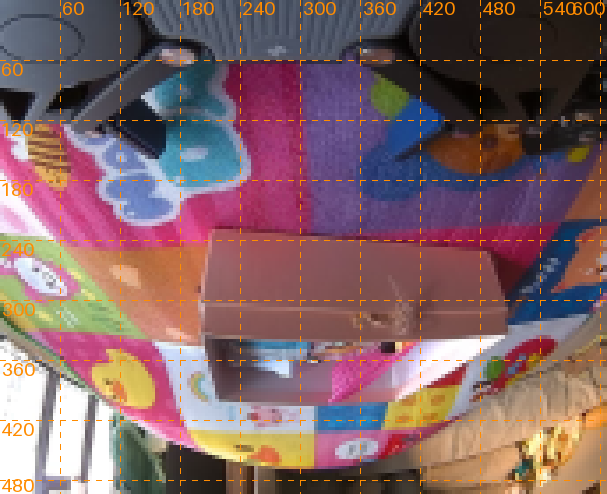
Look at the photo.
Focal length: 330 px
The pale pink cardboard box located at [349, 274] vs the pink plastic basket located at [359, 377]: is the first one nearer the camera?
Yes
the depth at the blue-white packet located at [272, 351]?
Roughly 24.5 cm
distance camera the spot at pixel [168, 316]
Roughly 30.5 cm
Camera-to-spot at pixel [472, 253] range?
Roughly 22.3 cm
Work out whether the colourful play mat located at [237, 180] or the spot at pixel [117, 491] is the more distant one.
The spot at pixel [117, 491]
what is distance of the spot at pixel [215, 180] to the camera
Roughly 16.9 cm
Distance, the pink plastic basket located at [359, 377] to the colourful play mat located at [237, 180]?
Roughly 21.7 cm
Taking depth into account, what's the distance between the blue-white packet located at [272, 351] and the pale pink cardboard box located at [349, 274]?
Roughly 9.5 cm
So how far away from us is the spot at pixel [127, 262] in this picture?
Roughly 22.9 cm
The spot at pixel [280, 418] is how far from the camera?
Roughly 43.5 cm
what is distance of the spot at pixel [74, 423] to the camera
Roughly 209.9 cm
